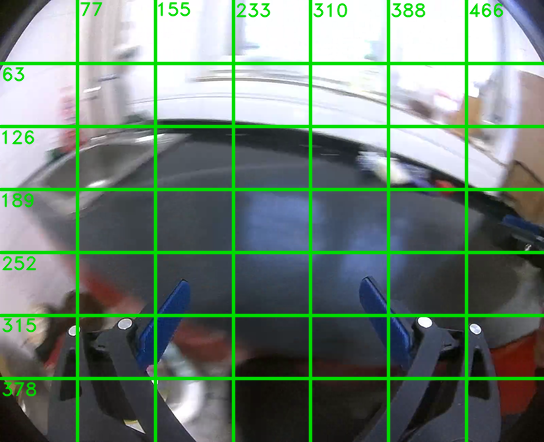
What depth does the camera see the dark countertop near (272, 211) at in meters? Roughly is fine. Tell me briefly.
Roughly 0.31 meters from the viewpoint.
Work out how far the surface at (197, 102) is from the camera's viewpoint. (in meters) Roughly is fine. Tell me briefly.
The surface at (197, 102) sits about 0.54 meters away.
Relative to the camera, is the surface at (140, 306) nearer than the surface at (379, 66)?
Yes.
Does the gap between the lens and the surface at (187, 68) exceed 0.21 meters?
Yes.
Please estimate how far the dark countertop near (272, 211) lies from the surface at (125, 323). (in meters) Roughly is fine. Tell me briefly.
I'd say 0.26 meters.
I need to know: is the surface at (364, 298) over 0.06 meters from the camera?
Yes.
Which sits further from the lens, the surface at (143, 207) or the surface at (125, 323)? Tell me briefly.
The surface at (143, 207) is deeper.
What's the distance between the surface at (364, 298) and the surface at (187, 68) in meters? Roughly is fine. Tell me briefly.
It comes to 0.70 meters.
